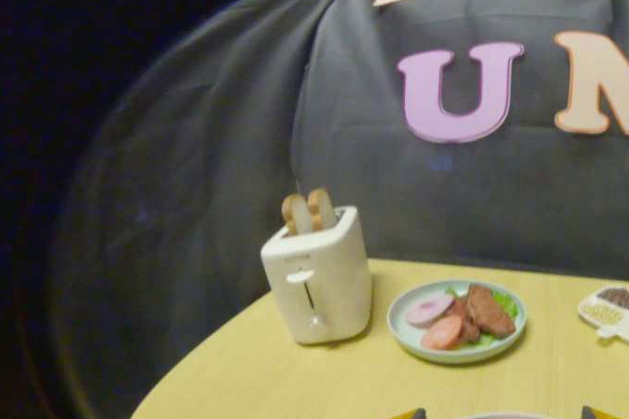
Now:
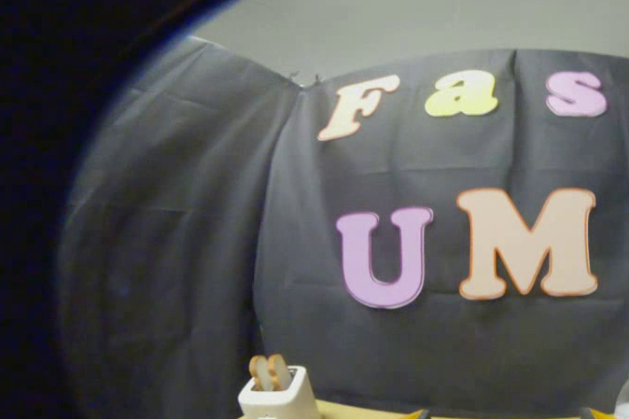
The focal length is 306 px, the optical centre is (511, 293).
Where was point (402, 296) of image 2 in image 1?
[479, 127]
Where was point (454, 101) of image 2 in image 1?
out of view
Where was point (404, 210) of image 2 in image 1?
[487, 45]
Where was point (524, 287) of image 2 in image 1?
[628, 127]
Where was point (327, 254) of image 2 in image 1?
[384, 96]
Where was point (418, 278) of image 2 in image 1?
[501, 108]
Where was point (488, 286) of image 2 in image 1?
[589, 119]
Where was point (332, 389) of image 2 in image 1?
[385, 244]
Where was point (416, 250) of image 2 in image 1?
[501, 82]
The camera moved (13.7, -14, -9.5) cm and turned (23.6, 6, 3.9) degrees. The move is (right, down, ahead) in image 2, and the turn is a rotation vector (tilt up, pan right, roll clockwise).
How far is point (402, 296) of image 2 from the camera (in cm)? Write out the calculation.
Same point in image 1: (479, 127)
Lens distortion: too large to triangulate
Depth by eye: about 76.4 cm
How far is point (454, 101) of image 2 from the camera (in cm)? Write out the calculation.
Same point in image 1: out of view, so can't triangulate
Depth by eye: about 74.3 cm
